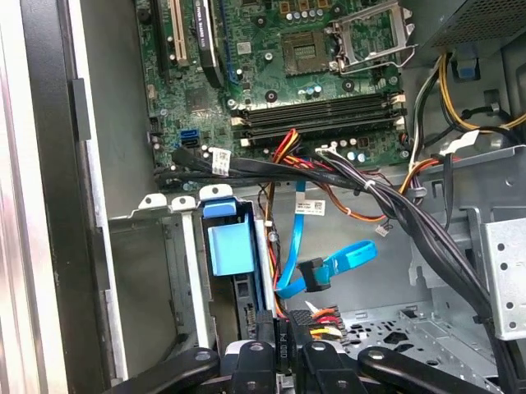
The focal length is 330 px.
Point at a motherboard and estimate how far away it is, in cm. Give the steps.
Location: (242, 71)
Opposite edges: (146, 85), (401, 81)
Span in the image = sqrt((401 - 146)^2 + (85 - 81)^2) = 255 px
Real span ≈ 24.5 cm
Distance = focal length * real span / span in the image = 330 * 24.5 / 255 = 31.7 cm
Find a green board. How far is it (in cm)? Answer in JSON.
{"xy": [183, 102], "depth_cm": 31.6}
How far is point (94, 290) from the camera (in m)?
0.16
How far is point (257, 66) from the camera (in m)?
0.32
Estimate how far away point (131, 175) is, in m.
0.26
